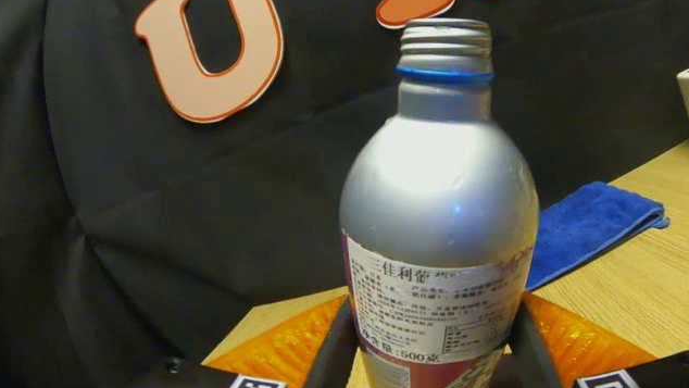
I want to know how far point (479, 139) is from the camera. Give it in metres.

Maybe 0.081 metres.

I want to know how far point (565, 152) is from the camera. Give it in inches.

Roughly 18.2 inches from the viewpoint.

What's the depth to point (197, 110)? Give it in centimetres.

Estimated at 54.4 centimetres.

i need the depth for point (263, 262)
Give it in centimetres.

About 63.0 centimetres.

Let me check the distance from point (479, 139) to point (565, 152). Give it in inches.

Best guess: 19.4 inches.

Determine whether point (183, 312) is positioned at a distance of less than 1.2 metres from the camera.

Yes

